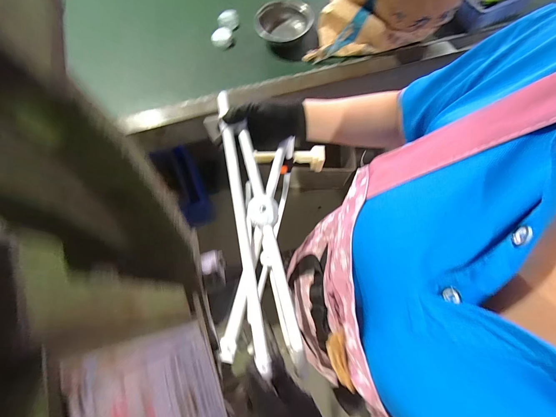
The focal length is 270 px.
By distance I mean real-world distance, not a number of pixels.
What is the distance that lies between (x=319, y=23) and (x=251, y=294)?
732mm

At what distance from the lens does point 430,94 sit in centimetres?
31.1

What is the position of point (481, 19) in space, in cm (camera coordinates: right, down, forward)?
(52.2, -48.5, 70.0)

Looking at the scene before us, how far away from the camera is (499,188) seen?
0.546ft

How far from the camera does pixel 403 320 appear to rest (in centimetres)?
18.9

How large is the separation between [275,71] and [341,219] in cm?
56.9

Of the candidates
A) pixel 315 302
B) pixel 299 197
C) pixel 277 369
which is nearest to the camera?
pixel 277 369

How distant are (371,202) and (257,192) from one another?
0.742 ft

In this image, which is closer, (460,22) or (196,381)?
(196,381)

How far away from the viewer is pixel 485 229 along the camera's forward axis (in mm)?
167

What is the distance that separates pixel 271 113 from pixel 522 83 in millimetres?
325

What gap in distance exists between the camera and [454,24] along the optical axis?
2.294ft

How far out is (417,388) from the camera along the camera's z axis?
6.94 inches

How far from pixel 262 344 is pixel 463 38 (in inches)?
34.83

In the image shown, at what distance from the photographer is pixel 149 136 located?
67.5 cm

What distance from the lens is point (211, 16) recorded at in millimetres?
1421

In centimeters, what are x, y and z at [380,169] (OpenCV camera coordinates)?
(8.9, -3.4, 23.8)

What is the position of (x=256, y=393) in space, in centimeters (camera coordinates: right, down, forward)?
(-2.5, 21.1, 31.1)

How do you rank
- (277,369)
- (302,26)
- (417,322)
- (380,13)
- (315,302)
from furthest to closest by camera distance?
1. (302,26)
2. (380,13)
3. (315,302)
4. (277,369)
5. (417,322)

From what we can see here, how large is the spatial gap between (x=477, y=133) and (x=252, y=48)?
69.1 cm

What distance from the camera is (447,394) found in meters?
0.16

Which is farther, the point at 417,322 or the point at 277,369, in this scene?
the point at 277,369

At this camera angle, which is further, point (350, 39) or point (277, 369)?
point (350, 39)
